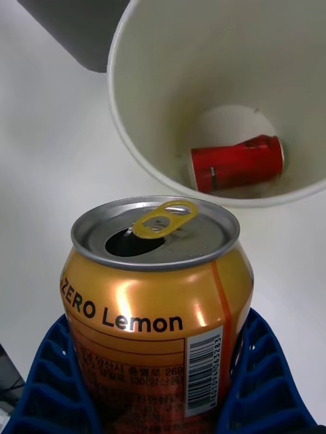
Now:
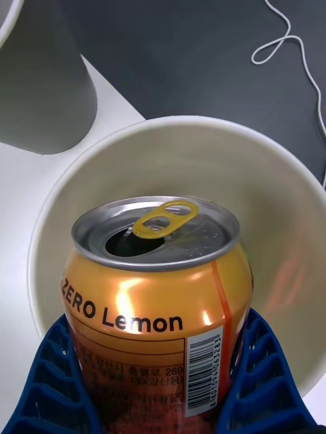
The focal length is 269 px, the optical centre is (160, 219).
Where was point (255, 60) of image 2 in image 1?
out of view
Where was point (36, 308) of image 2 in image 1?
[112, 107]
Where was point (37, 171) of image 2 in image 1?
[94, 93]
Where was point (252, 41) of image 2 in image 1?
out of view
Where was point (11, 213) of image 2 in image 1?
[69, 131]
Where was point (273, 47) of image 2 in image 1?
out of view
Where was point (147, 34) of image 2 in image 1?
out of view
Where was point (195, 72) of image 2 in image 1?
hidden
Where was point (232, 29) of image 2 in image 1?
out of view
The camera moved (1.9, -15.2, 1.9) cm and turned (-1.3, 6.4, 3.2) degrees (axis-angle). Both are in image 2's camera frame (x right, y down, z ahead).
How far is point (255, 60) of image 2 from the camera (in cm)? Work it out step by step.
Same point in image 1: out of view, so can't triangulate
Depth by eye ≈ 44.8 cm
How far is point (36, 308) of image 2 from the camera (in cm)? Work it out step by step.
Same point in image 1: (112, 107)
Lens distortion: small
Corrected for the turn = (112, 107) rotated by (1.3, -6.4, -3.2) degrees = (73, 100)
Shift in y = 100 - 308 = -208 px
Pixels from centre = 100 - 219 = -119 px
Depth = (focal length * move down - pixels from centre * move ahead) / shift = (269 * (-15.2) - (-119) * 1.9) / (-208) = (-4088.8 - (-226.1)) / (-208) = -3862.7 / (-208) = 18.6 cm
